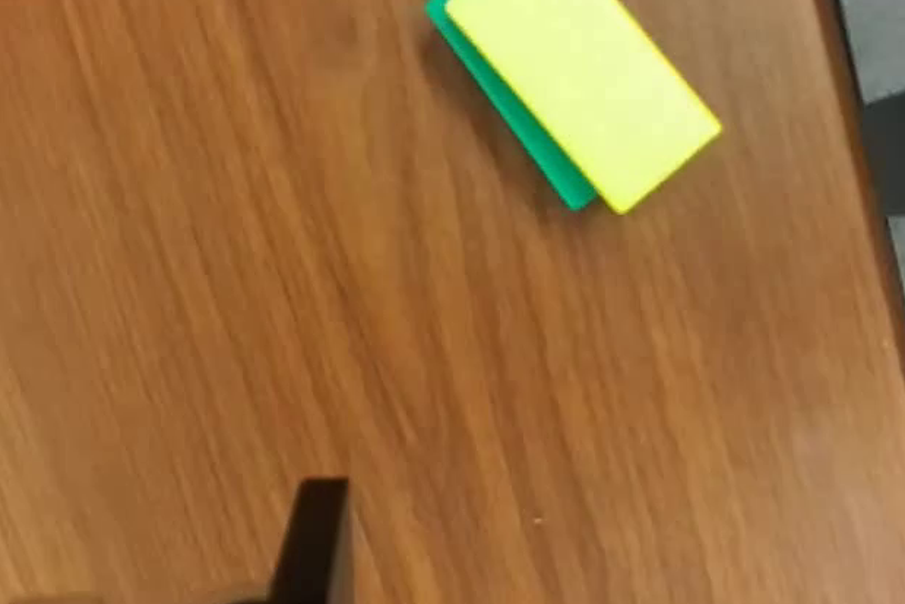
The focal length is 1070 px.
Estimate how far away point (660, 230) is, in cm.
28.0
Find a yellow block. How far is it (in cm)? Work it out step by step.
Pixel: (584, 62)
Opposite edges: (530, 107), (632, 21)
Apparent size = sqrt((632 - 530)**2 + (107 - 21)**2) = 133 px
True size ~ 2.8 cm
Depth = focal length * true size / apparent size = 1070 * 2.8 / 133 = 22.5 cm
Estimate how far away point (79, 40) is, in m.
0.288
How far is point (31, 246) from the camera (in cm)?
29.9
